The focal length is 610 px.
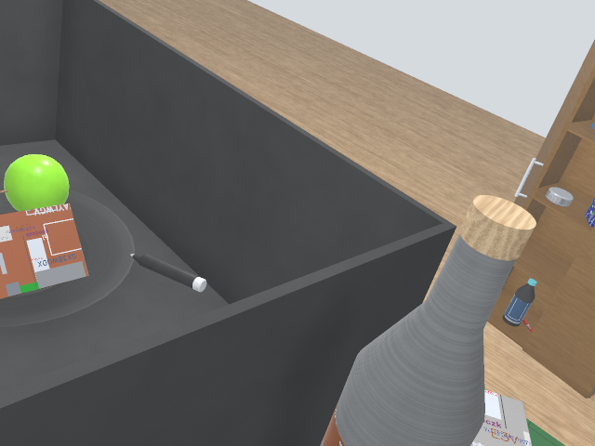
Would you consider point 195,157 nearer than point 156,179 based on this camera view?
Yes

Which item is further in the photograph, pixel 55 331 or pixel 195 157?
pixel 195 157

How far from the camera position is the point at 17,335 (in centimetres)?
53.8

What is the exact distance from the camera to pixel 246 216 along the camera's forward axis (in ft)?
1.96

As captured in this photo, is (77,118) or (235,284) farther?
(77,118)

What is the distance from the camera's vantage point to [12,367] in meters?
0.51

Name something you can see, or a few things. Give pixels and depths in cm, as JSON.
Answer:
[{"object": "bottle", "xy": [436, 345], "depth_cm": 30.1}, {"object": "marker", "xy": [170, 271], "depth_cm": 62.2}]

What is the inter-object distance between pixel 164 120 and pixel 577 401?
191.5 centimetres

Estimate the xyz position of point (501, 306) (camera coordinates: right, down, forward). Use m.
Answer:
(0.820, 0.334, 2.444)

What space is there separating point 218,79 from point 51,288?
0.26m

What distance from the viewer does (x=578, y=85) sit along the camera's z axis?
1799mm

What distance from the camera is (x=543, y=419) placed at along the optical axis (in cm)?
194.2

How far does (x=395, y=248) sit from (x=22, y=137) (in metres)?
0.63

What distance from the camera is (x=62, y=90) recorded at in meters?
0.81

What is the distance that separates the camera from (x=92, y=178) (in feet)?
2.61

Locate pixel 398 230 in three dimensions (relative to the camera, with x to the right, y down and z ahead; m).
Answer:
(0.078, 0.006, 0.472)

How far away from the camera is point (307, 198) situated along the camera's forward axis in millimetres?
534

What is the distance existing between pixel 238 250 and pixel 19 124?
399mm
